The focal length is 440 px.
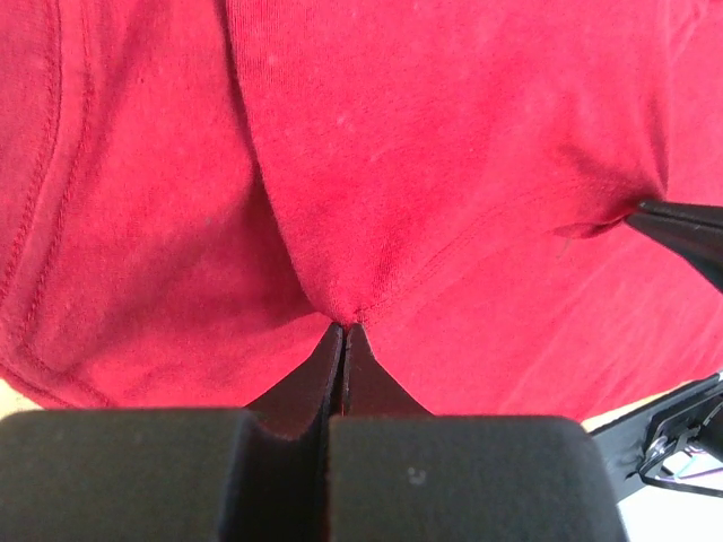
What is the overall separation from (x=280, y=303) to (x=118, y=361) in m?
0.059

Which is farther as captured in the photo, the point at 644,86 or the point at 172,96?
the point at 644,86

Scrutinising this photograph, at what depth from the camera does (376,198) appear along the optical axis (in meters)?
0.160

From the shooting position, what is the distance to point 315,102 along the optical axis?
142 millimetres

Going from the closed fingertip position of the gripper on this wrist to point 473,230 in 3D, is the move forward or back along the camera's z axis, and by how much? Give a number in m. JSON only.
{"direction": "forward", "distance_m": 0.037}

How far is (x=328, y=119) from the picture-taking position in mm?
146

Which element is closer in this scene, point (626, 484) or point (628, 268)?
point (628, 268)

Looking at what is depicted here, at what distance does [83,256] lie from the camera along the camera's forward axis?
0.130 meters

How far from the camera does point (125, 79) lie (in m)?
0.120

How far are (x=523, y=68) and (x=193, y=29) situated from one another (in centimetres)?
11.8

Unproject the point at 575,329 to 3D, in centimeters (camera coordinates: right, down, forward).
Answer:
(13.3, 3.3, 27.8)

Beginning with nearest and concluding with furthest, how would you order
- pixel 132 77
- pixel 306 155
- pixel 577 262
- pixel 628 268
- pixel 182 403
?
pixel 132 77 < pixel 306 155 < pixel 182 403 < pixel 577 262 < pixel 628 268

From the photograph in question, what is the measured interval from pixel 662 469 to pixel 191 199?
1.765ft

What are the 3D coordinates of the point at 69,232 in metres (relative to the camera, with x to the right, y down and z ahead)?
(-0.086, -0.013, 0.127)

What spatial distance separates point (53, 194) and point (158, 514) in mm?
126

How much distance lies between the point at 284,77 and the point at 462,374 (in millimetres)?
178

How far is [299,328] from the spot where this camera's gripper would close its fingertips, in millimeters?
34

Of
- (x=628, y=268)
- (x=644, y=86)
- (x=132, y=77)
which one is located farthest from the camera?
(x=628, y=268)

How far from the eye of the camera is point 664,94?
7.62 inches

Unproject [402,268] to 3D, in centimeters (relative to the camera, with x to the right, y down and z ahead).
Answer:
(1.4, -0.3, 16.8)

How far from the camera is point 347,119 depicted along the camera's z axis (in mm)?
149

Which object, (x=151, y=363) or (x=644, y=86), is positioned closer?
(x=151, y=363)

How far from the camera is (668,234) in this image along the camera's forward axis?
0.181 m

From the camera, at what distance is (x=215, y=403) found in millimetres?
173

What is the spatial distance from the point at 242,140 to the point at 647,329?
313 millimetres

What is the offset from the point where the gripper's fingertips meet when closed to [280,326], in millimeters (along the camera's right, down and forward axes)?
(-26, 1, 23)

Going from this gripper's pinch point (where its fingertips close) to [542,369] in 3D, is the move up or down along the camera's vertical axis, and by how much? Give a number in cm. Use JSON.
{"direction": "down", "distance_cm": 4.0}
